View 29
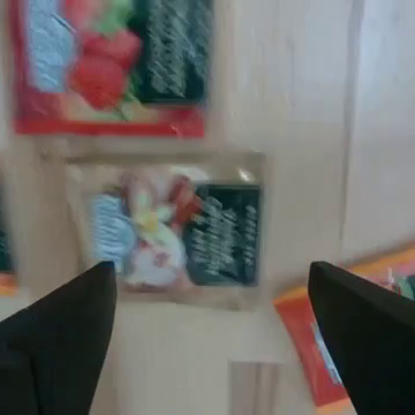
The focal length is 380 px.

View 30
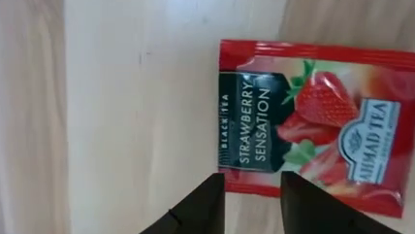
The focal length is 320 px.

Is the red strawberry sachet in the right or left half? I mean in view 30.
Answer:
Right.
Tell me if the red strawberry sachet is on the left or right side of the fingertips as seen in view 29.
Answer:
Left.
